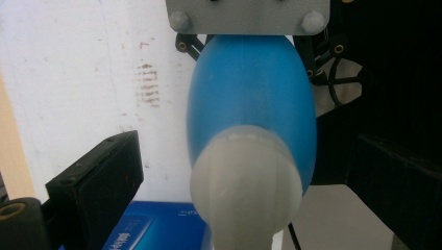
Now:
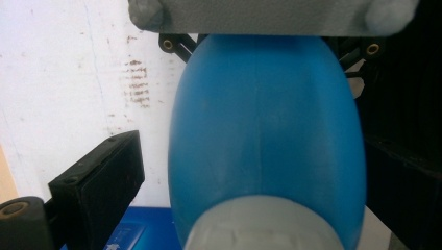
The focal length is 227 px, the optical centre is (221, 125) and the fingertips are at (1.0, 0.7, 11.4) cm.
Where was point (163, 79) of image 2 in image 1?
[172, 81]
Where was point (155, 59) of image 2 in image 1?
[165, 63]
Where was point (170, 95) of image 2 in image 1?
[178, 95]
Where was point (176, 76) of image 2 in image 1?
[184, 78]
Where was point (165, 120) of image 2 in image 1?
[173, 119]
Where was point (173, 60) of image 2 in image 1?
[181, 64]
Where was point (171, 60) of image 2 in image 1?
[179, 64]
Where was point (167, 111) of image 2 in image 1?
[174, 110]
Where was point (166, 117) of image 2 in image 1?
[173, 115]
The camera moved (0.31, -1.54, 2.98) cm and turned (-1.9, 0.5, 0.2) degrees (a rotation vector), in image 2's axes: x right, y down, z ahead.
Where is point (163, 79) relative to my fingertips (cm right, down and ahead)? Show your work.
In image 1: (172, 81)
Lens distortion: small
Corrected for the turn = (172, 81) rotated by (1.9, -0.5, -0.2) degrees = (169, 73)
Parallax in x = 169 - 163 = 6 px, too small to triangulate
Depth by eye ~ 34.4 cm
Right of the camera = (x - centre x) * depth / focal length = (163 - 221) * 34.4 / 227 = -8.8 cm
Down from the camera = (y - centre y) * depth / focal length = (79 - 125) * 34.4 / 227 = -7.0 cm
Offset = (right, down, depth) - fingertips = (-8.8, -7.0, 34.4) - (1.0, 0.7, 11.4) = (-9.8, -7.7, 23.0) cm
Between the fingers? no
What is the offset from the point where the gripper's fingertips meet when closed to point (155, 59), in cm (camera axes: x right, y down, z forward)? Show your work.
In image 1: (165, 63)
Lens distortion: small
Corrected for the turn = (165, 63) rotated by (1.9, -0.5, -0.2) degrees = (162, 55)
Parallax in x = 162 - 155 = 7 px, too small to triangulate
Depth by eye ~ 33.6 cm
Right of the camera = (x - centre x) * depth / focal length = (155 - 221) * 33.6 / 227 = -9.8 cm
Down from the camera = (y - centre y) * depth / focal length = (59 - 125) * 33.6 / 227 = -9.8 cm
Offset = (right, down, depth) - fingertips = (-9.8, -9.8, 33.6) - (1.0, 0.7, 11.4) = (-10.8, -10.5, 22.2) cm
Between the fingers? no
